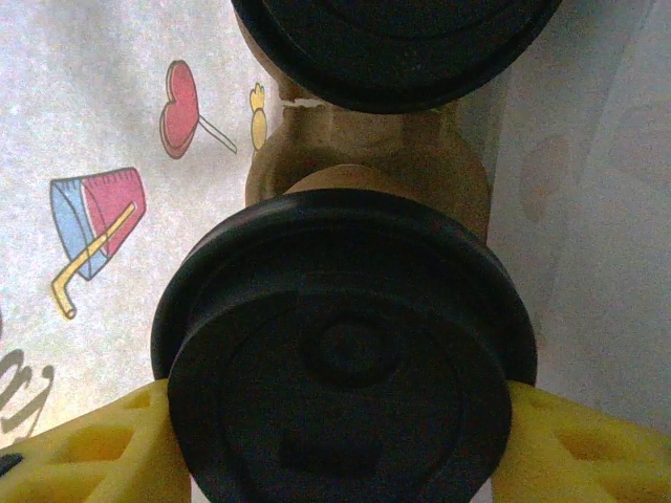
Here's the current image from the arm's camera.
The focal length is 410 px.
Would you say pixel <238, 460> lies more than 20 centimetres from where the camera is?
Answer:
No.
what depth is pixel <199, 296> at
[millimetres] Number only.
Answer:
82
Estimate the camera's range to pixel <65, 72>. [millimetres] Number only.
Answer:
82
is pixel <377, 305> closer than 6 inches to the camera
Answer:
Yes.
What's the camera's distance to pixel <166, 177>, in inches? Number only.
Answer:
5
